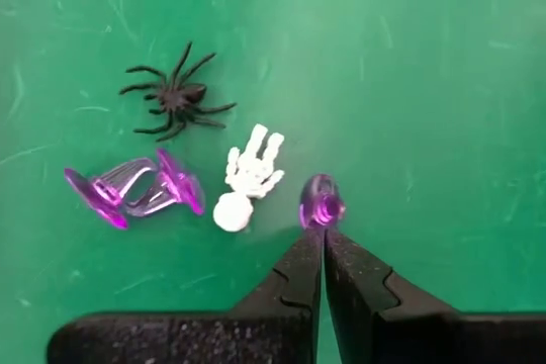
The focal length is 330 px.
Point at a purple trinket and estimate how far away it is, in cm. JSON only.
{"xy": [320, 200], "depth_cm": 11.5}
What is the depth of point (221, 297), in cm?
10.9
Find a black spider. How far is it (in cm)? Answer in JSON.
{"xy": [177, 96], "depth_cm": 10.8}
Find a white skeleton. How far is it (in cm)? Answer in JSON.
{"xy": [247, 189], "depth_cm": 10.7}
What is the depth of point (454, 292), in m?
0.130
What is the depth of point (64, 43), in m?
0.102
